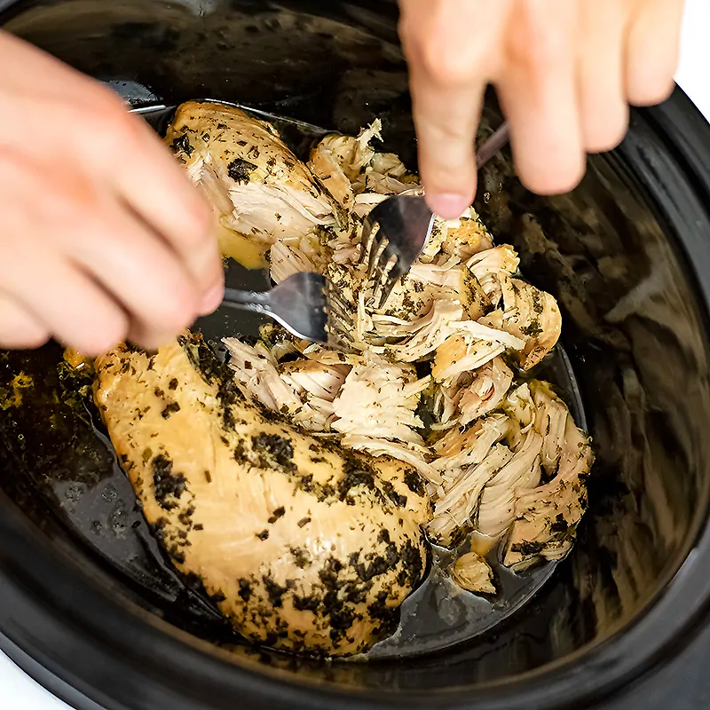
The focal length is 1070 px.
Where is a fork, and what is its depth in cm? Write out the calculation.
Position in the image: (406, 227)
Edges: (368, 275), (503, 122)
Size in pixels = √((503 − 368)² + (275 − 122)²) = 204 px
Real size ≈ 7.8 cm
Distance = focal length × real size / size in pixels = 1070 × 7.8 / 204 = 40.9 cm
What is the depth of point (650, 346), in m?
0.407
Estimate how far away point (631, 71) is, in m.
0.283
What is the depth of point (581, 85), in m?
0.282
